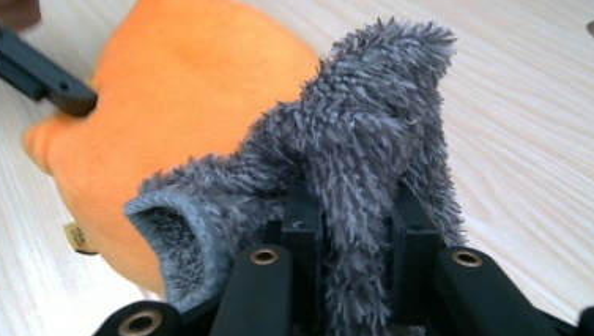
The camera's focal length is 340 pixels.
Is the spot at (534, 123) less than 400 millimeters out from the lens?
Yes
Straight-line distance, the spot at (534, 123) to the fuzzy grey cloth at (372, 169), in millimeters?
235 millimeters
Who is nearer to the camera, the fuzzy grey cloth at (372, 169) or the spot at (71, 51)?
The fuzzy grey cloth at (372, 169)
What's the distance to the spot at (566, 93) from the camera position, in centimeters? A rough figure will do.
27 centimeters
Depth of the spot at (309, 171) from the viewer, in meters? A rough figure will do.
0.08 meters
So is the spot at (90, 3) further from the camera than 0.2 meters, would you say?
Yes
